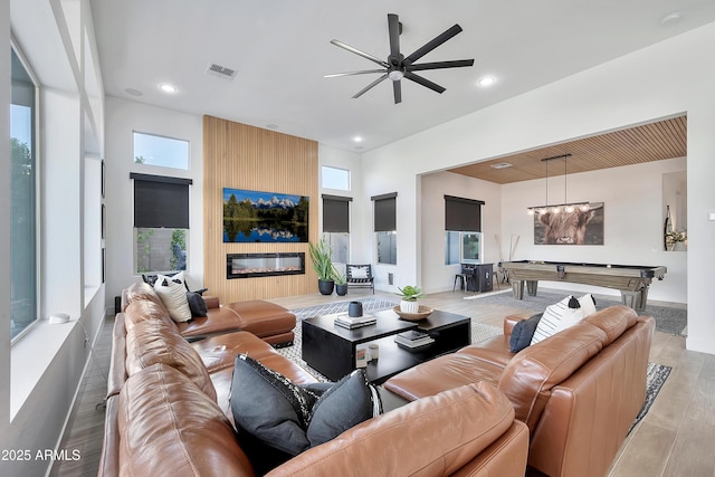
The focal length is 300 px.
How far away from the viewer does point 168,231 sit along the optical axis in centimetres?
566

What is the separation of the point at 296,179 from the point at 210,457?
22.2 ft

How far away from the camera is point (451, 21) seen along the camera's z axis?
3316mm

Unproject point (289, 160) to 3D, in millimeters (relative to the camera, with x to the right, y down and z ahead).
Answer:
(-1543, -1786, 6949)

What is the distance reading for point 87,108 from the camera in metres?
3.15

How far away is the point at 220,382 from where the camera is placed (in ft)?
5.85

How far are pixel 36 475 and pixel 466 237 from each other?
852cm

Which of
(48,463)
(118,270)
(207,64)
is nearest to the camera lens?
(48,463)

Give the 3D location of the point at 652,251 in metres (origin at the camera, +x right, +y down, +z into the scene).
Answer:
(6.36, 0.29, 6.55)

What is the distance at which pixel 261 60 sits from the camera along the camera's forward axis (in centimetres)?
405

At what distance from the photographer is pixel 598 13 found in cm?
317

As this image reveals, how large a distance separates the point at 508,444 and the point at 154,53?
17.1 feet

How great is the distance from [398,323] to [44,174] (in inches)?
126

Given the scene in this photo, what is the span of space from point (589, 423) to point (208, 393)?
61.2 inches

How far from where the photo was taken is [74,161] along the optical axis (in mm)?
2430

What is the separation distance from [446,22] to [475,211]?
19.5 feet

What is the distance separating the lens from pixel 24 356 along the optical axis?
172 centimetres

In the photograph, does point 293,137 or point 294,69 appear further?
point 293,137

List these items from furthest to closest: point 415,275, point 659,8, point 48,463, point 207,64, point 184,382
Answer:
point 415,275 → point 207,64 → point 659,8 → point 48,463 → point 184,382

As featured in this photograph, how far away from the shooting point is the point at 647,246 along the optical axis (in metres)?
6.64

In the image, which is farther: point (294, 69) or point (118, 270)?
point (118, 270)

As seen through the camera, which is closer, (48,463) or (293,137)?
(48,463)

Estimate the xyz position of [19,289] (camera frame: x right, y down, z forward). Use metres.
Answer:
(-2.28, 0.35, 2.05)
